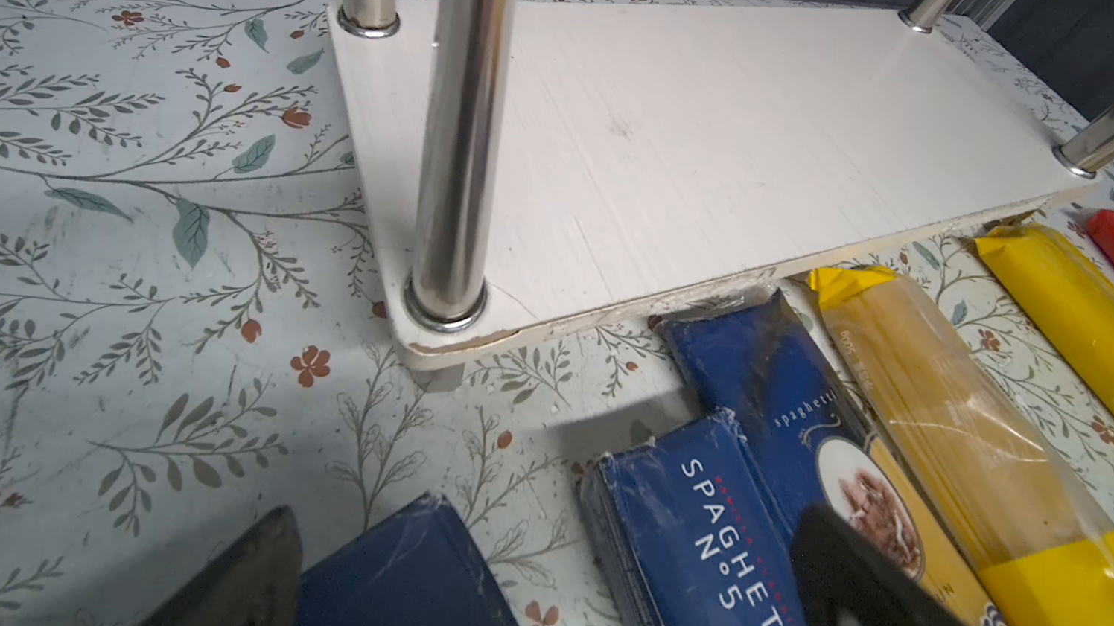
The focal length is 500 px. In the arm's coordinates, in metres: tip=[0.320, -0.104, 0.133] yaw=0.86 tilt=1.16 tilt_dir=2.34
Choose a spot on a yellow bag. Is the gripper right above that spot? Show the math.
Yellow bag: pixel (1094, 616)
Spot straight below the gripper: (504, 577)
Offset right in the image ≈ 0.254 m
Offset up in the image ≈ -0.003 m
Image right, in the arm's axes = (cos(yaw), sin(yaw)) = (cos(0.86), sin(0.86)) = (0.652, 0.758)
Image up, in the arm's axes = (-sin(yaw), cos(yaw)) = (-0.758, 0.652)
Move = offset right × image right + offset up × image up = 0.254 × (0.652, 0.758) + (-0.003) × (-0.758, 0.652) = (0.168, 0.191) m
New position = tip + move = (0.320, -0.104) + (0.168, 0.191) = (0.488, 0.087) m
Distance to move = √(0.168² + 0.191²) = 0.254 m
Lined up (within 0.02 m)? 0.254 ≥ 0.02, so no
